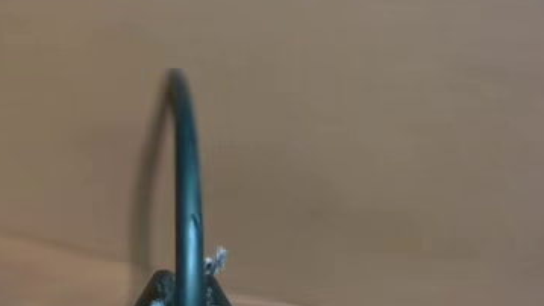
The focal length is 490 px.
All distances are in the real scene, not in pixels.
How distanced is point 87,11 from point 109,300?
0.418 meters

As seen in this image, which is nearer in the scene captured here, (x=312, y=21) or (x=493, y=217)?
(x=312, y=21)

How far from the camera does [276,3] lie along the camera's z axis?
46.4cm

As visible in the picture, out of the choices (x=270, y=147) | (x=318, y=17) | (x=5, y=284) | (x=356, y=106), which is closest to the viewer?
(x=318, y=17)

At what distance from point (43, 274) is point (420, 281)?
52.7 cm

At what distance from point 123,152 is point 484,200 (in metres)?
0.420

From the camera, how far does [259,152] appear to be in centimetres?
57.9

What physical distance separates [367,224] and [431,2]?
28.5 centimetres

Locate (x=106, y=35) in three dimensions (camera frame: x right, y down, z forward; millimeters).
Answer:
(-177, -126, 504)

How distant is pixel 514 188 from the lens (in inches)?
22.51

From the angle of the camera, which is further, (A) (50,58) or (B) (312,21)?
(A) (50,58)

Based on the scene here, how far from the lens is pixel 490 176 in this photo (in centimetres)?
56.5

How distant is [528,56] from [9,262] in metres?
0.707

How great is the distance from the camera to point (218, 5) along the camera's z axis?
470 millimetres

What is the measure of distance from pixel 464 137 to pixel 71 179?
0.483 m

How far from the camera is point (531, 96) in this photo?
0.500 m

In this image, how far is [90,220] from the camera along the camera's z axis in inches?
27.52

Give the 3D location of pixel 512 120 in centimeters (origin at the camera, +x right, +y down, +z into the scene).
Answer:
(23.0, -3.3, 51.8)

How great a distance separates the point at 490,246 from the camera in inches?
24.82

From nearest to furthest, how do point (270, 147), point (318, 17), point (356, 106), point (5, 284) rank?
point (318, 17), point (356, 106), point (270, 147), point (5, 284)

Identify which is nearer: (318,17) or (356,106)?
(318,17)

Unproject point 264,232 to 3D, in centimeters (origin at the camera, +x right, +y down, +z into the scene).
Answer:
(-1.3, 10.4, 66.4)

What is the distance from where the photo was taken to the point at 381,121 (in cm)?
53.5
